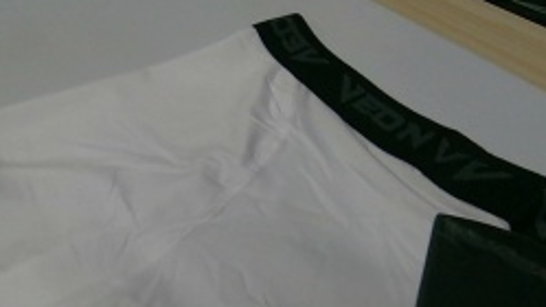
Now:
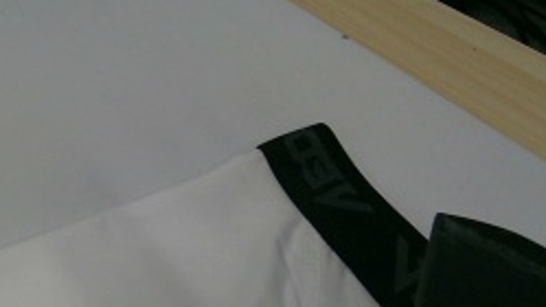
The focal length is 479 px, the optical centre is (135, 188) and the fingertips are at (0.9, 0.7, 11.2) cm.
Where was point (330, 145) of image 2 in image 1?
[301, 27]
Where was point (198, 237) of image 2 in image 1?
[211, 77]
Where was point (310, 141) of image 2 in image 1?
[288, 24]
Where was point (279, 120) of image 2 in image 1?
[266, 16]
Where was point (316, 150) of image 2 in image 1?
[292, 29]
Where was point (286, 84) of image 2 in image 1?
out of view
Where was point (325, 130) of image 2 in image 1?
[299, 18]
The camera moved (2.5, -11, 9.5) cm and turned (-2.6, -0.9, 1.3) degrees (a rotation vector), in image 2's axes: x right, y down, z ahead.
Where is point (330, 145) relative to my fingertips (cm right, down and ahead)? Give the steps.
In image 1: (301, 27)
Lens distortion: small
Corrected for the turn = (301, 27) rotated by (2.6, 0.9, -1.3) degrees = (308, -2)
Parallax in y = -2 - 145 = -147 px
Pixels from centre = -2 - 188 = -190 px
Depth = (focal length * move down - pixels from centre * move ahead) / parallax = (479 * (-11) - (-190) * 9.5) / (-147) = (-5269 - (-1805)) / (-147) = -3464 / (-147) = 23.6 cm
Right of the camera = (x - centre x) * depth / focal length = (330 - 135) * 23.6 / 479 = 9.6 cm
Down from the camera = (y - centre y) * depth / focal length = (145 - 188) * 23.6 / 479 = -2.1 cm
Offset = (right, down, depth) - fingertips = (9.6, -2.1, 23.6) - (0.9, 0.7, 11.2) = (8.7, -2.8, 12.4) cm
Would the fingertips close on that exact spot? no
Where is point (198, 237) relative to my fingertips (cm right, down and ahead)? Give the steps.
In image 1: (211, 77)
Lens distortion: small
Corrected for the turn = (211, 77) rotated by (2.6, 0.9, -1.3) degrees = (217, 52)
Parallax in y = 52 - 237 = -185 px
Pixels from centre = 52 - 188 = -136 px
Depth = (focal length * move down - pixels from centre * move ahead) / parallax = (479 * (-11) - (-136) * 9.5) / (-185) = (-5269 - (-1292)) / (-185) = -3977 / (-185) = 21.5 cm
Right of the camera = (x - centre x) * depth / focal length = (198 - 135) * 21.5 / 479 = 2.8 cm
Down from the camera = (y - centre y) * depth / focal length = (237 - 188) * 21.5 / 479 = 2.2 cm
Offset = (right, down, depth) - fingertips = (2.8, 2.2, 21.5) - (0.9, 0.7, 11.2) = (1.9, 1.5, 10.3) cm
Would the fingertips close on that exact spot? no
